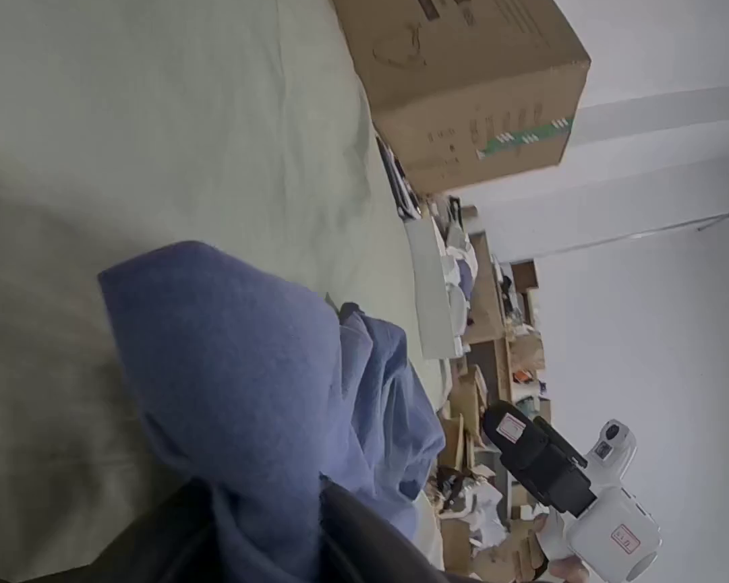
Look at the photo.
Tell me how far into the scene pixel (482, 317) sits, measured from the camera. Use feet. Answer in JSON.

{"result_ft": 5.7}

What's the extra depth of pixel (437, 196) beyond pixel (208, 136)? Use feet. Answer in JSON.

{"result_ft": 3.5}

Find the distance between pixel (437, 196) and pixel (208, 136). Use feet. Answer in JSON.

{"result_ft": 3.8}

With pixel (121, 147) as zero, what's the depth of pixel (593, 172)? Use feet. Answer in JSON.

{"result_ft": 7.9}

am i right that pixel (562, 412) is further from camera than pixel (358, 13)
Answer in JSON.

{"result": true}

